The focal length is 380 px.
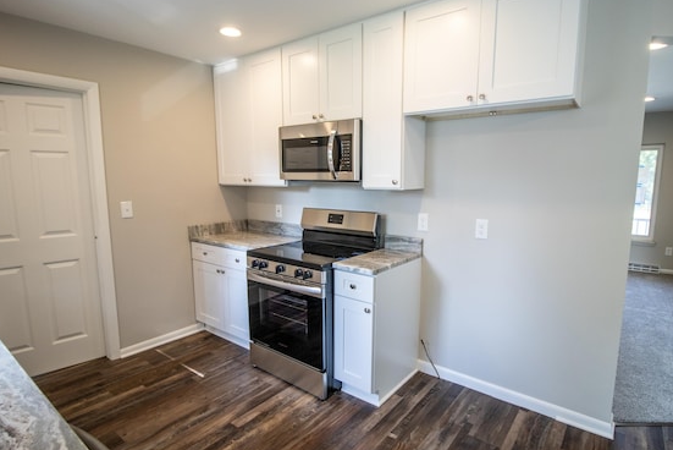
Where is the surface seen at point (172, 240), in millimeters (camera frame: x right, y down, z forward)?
(-1420, 133, 3344)

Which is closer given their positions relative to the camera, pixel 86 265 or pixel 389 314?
pixel 389 314

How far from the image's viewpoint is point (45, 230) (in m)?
2.76

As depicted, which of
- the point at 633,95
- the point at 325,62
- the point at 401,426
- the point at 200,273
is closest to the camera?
the point at 633,95

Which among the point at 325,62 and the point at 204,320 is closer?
the point at 325,62

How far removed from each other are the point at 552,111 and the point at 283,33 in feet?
6.09

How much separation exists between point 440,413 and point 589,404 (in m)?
0.85

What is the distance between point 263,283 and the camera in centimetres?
273

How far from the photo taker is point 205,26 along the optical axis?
256 centimetres

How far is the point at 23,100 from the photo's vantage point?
2.60 metres

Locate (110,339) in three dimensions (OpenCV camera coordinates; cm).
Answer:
(-177, 90, 304)

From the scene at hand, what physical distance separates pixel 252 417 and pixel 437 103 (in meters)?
2.19

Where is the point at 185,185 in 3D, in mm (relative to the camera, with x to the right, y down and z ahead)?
(-1333, -351, 3388)

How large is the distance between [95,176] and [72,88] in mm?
619

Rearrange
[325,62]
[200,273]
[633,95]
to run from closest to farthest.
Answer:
[633,95] → [325,62] → [200,273]

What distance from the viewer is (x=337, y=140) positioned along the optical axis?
2.59 metres

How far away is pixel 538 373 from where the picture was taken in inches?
90.1

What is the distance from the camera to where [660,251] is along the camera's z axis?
5.45m

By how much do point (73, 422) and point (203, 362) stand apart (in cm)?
88

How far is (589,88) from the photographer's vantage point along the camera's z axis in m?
1.96

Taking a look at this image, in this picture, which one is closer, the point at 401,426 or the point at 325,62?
the point at 401,426

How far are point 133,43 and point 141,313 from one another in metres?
2.13

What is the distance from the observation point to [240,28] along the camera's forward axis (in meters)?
2.60
